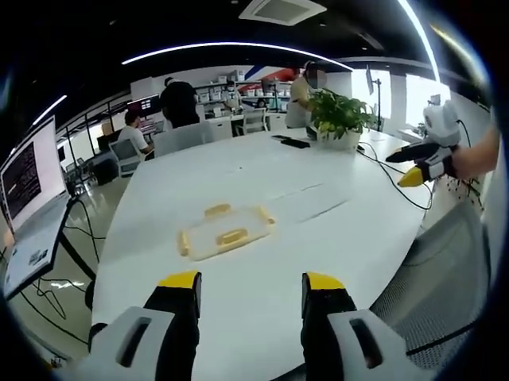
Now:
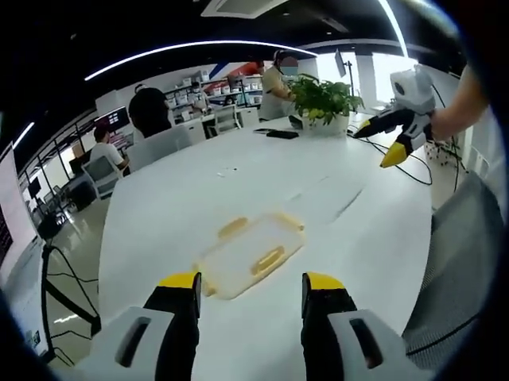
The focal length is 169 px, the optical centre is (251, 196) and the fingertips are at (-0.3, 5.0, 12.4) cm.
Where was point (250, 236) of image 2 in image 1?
[228, 220]
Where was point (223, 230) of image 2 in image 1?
[209, 210]
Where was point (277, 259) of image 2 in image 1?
[240, 238]
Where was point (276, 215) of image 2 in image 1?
[254, 208]
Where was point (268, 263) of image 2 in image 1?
[231, 239]
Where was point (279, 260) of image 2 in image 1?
[242, 240]
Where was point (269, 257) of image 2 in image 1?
[232, 234]
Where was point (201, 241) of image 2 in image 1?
[192, 217]
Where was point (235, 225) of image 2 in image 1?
[219, 209]
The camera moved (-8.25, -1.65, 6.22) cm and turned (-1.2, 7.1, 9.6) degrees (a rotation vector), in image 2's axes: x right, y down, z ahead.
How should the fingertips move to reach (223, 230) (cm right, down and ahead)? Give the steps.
In image 1: (209, 210)
Lens distortion: small
With the camera's turn undone = (209, 210) rotated by (1.2, -7.1, -9.6) degrees = (189, 216)
Shift in x = 189 - 223 = -34 px
Pixels from centre = 189 - 251 = -62 px
Depth = (focal length · move right - pixels from centre · move ahead) / shift = (169 · (-8.25) - (-62) · 6.22) / (-34) = (-1394.25 - (-385.64)) / (-34) = -1008.61 / (-34) = 29.7 cm
Right of the camera ≈ -5.1 cm
Down from the camera ≈ 6.1 cm
Offset = (right, down, depth) - fingertips = (-5.1, 6.1, 29.7) - (-0.3, 5.0, 12.4) = (-4.8, 1.1, 17.3) cm
Between the fingers? no
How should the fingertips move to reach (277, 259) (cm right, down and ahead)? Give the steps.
In image 1: (240, 238)
Lens distortion: small
With the camera's turn undone = (240, 238) rotated by (1.2, -7.1, -9.6) degrees = (226, 238)
Shift in x = 226 - 277 = -51 px
Pixels from centre = 226 - 251 = -25 px
Depth = (focal length · move right - pixels from centre · move ahead) / shift = (169 · (-8.25) - (-25) · 6.22) / (-51) = (-1394.25 - (-155.5)) / (-51) = -1238.75 / (-51) = 24.3 cm
Right of the camera ≈ 3.8 cm
Down from the camera ≈ 9.5 cm
Offset = (right, down, depth) - fingertips = (3.8, 9.5, 24.3) - (-0.3, 5.0, 12.4) = (4.1, 4.5, 11.9) cm
Between the fingers? no
